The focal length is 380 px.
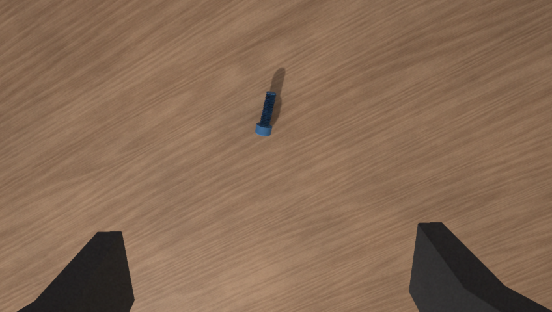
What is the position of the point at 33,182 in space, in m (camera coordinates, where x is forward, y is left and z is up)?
(0.240, 0.154, -0.017)

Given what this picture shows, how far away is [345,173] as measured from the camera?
23.0 centimetres

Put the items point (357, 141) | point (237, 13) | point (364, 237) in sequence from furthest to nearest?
point (364, 237)
point (357, 141)
point (237, 13)

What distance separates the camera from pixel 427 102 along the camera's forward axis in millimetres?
213

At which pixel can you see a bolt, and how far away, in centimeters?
[266, 116], 21.2 centimeters

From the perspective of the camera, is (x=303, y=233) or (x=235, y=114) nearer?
(x=235, y=114)

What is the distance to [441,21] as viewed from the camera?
19.8 cm

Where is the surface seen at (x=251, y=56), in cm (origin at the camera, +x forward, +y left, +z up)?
(20.8, 1.3, 5.5)

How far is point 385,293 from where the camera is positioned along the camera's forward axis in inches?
10.29

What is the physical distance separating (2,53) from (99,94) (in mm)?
57

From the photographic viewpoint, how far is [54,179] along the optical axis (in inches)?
9.39

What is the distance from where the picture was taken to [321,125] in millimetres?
220

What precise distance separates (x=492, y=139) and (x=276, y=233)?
0.467 ft

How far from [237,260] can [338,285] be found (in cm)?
7.2

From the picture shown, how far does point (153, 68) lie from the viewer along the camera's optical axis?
0.695ft

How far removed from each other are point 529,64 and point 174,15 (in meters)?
0.193

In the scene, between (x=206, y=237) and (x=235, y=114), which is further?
(x=206, y=237)

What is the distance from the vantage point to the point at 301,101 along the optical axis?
215 mm
